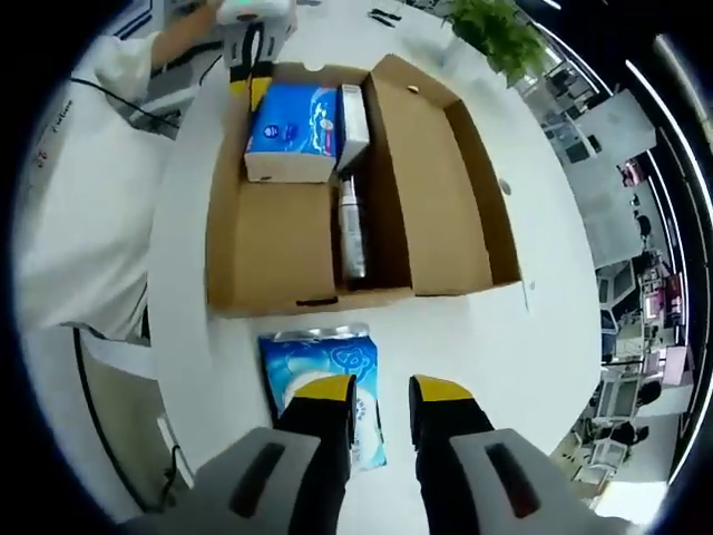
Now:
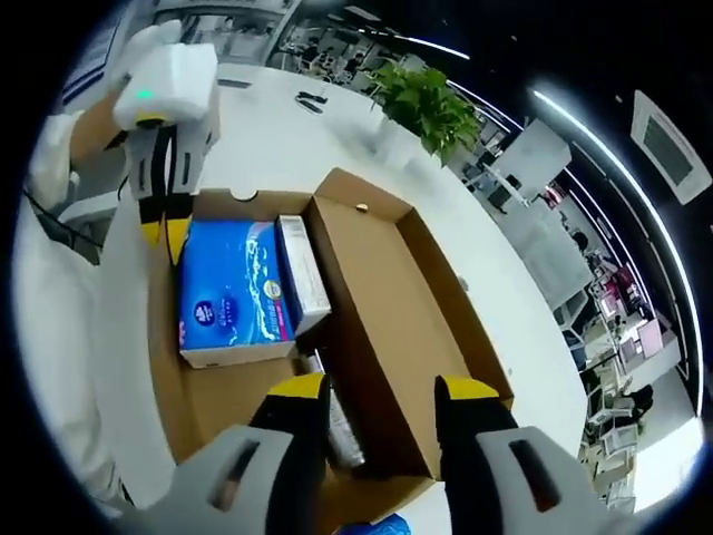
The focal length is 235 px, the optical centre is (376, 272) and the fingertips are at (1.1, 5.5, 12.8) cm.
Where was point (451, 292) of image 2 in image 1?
[480, 164]
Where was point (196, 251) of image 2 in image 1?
[272, 99]
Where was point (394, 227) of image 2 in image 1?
[442, 112]
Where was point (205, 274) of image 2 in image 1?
[276, 112]
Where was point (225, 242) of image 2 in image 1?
[296, 96]
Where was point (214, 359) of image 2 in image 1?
[269, 169]
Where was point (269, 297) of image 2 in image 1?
[323, 127]
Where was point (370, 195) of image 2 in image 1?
[420, 80]
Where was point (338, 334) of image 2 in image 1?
[371, 168]
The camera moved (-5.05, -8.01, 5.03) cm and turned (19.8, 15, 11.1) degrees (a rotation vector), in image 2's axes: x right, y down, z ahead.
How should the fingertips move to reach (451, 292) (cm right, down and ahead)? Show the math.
Same point in image 1: (480, 164)
Lens distortion: too large to triangulate
Depth by eye ≈ 28.8 cm
Right of the camera ≈ 9.6 cm
Down from the camera ≈ 2.6 cm
From the fingertips = (right, down, depth) - fingertips = (9.6, 2.6, 28.8) - (1.1, 5.5, 12.8) = (8.5, -2.9, 16.0) cm
Between the fingers? no
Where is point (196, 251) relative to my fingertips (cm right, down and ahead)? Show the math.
Same point in image 1: (272, 99)
Lens distortion: too large to triangulate
Depth by eye ≈ 16.1 cm
Right of the camera ≈ -15.8 cm
Down from the camera ≈ -1.8 cm
From the fingertips = (right, down, depth) - fingertips = (-15.8, -1.8, 16.1) - (1.1, 5.5, 12.8) = (-16.9, -7.3, 3.3) cm
Between the fingers? no
